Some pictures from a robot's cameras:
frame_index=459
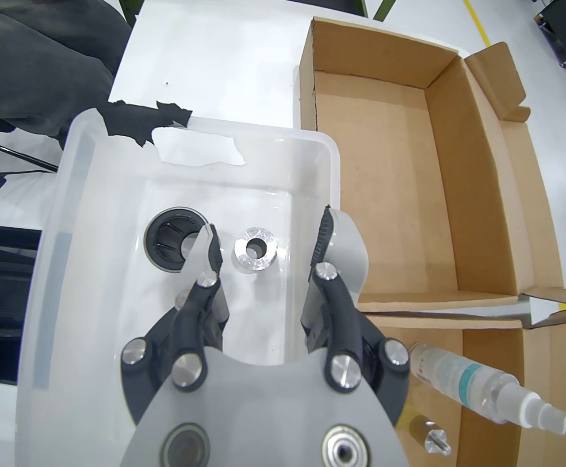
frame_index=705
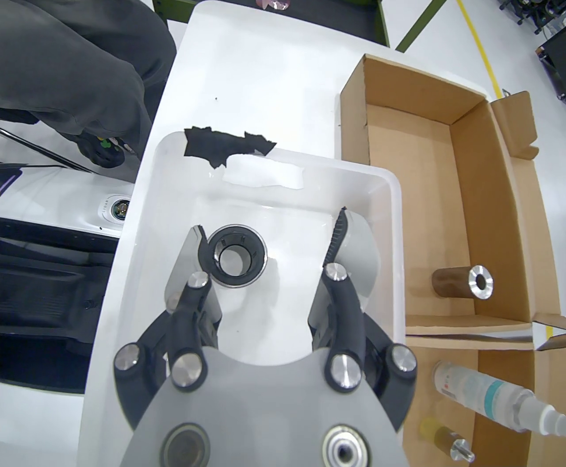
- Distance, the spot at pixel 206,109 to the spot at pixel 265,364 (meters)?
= 0.313
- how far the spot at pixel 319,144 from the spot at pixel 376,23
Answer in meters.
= 0.730
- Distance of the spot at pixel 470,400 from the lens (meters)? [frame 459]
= 0.154
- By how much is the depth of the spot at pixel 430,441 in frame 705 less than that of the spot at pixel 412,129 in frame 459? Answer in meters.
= 0.085
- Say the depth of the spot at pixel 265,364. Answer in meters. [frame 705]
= 0.217
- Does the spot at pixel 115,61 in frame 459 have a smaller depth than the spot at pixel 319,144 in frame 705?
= No.
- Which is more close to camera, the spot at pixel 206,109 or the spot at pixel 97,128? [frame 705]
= spot at pixel 206,109
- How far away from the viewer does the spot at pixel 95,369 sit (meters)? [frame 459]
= 0.181
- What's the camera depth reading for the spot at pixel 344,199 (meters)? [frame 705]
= 0.229
